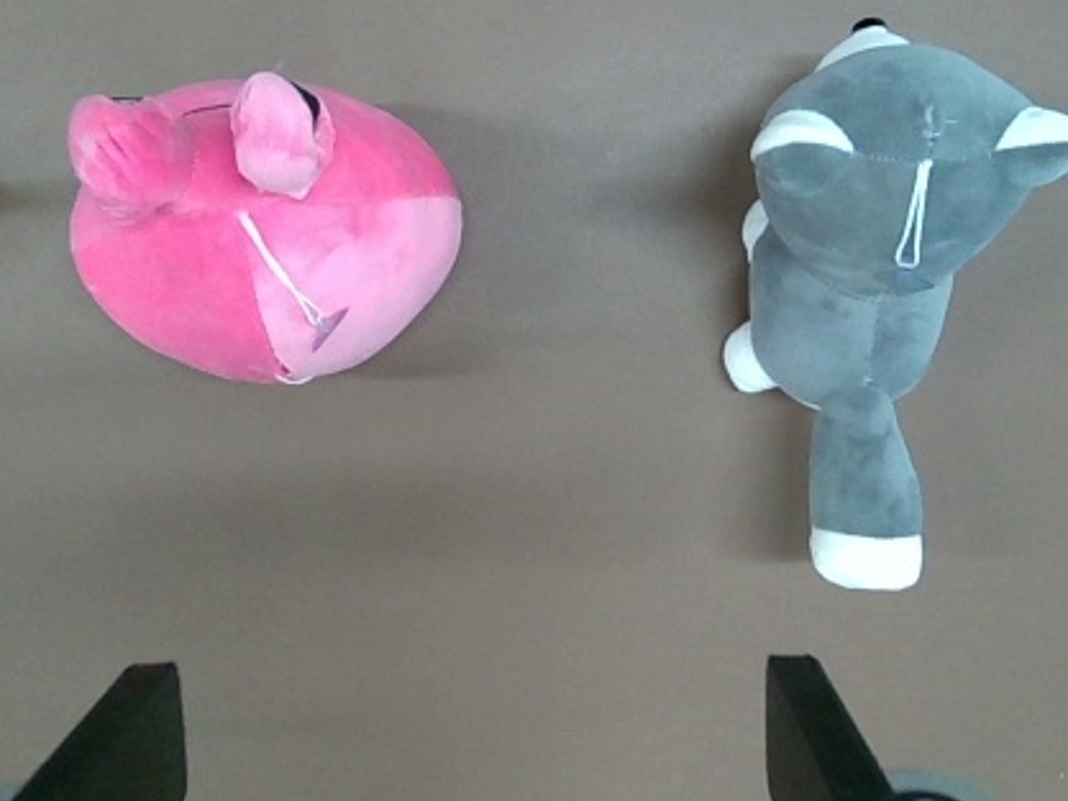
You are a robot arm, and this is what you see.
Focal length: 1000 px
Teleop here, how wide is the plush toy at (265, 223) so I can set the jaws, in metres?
Probably around 0.182 m.

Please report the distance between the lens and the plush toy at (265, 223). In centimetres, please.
Roughly 41.4 cm from the viewpoint.

